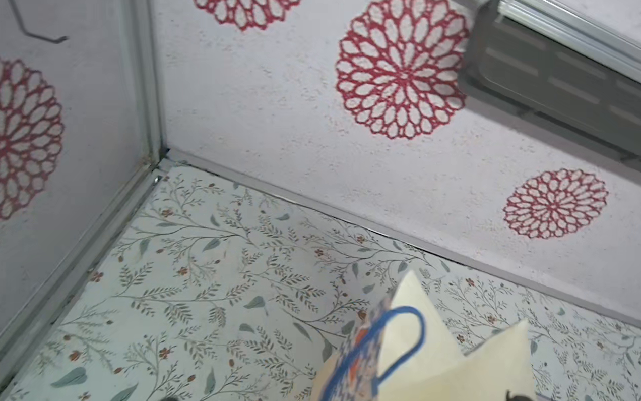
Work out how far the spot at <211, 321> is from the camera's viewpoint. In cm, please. 48.4 cm
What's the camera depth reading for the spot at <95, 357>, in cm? 42.4 cm
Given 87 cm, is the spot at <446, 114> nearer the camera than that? yes
